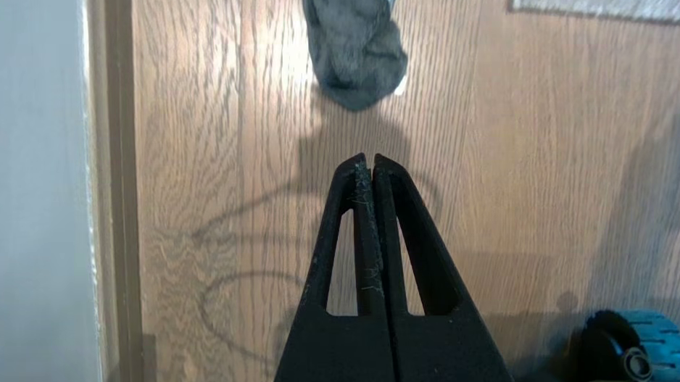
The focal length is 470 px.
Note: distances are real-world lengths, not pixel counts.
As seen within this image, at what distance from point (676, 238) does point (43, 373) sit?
0.694 m

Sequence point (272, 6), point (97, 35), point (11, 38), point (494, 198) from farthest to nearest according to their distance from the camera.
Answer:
point (494, 198) → point (272, 6) → point (97, 35) → point (11, 38)

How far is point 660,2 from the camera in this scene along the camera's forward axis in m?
0.498

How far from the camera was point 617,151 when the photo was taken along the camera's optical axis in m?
0.545

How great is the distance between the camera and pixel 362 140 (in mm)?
537

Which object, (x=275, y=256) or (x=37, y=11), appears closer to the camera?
(x=37, y=11)

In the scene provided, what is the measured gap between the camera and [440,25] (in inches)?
20.02

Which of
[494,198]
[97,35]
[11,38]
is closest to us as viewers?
[11,38]

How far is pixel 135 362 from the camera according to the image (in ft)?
1.866

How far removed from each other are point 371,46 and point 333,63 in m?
0.045

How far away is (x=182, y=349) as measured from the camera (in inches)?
23.31

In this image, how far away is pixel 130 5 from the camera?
0.489m

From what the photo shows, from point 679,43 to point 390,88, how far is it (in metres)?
0.316

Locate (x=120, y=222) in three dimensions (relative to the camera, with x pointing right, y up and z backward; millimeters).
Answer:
(-239, -35, -508)

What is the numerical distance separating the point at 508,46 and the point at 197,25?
1.096 feet

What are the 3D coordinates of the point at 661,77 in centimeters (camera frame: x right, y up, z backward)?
(35.2, 12.5, -52.7)

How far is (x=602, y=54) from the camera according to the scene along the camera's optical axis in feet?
1.708

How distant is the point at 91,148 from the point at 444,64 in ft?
1.224

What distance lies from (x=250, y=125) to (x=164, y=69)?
0.109m

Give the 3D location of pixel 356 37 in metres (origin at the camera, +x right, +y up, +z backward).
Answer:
(0.015, 0.149, -0.464)

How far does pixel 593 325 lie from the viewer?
55.7cm

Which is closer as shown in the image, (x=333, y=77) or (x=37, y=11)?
(x=37, y=11)

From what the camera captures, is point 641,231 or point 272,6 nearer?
point 272,6
